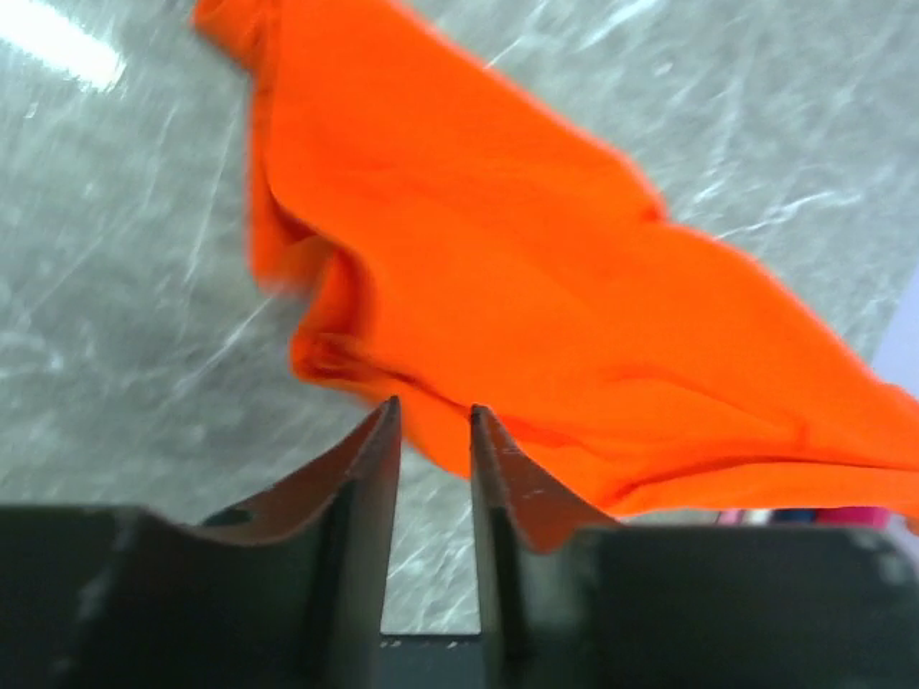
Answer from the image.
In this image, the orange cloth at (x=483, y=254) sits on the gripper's right.
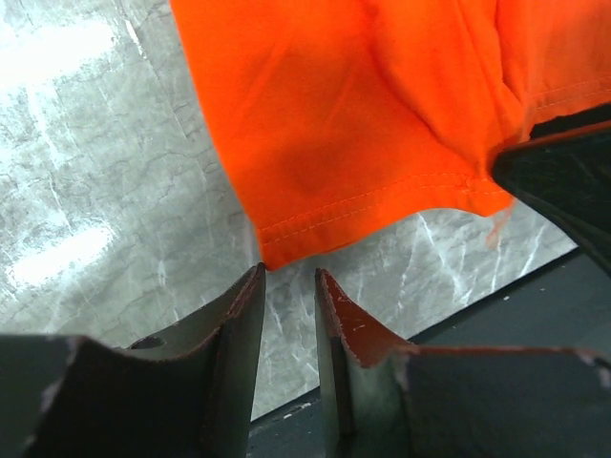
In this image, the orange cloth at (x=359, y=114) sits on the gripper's right.
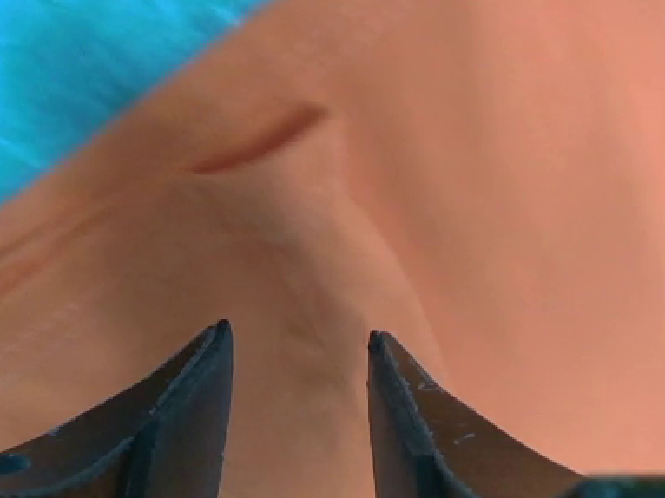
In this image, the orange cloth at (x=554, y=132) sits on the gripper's right.
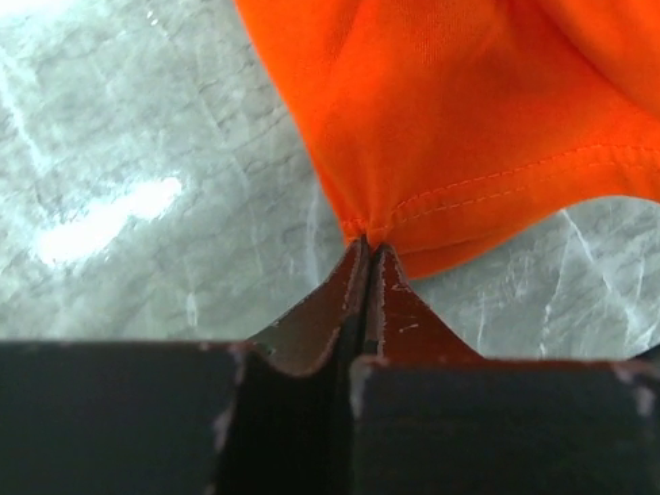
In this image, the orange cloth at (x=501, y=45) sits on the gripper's right.
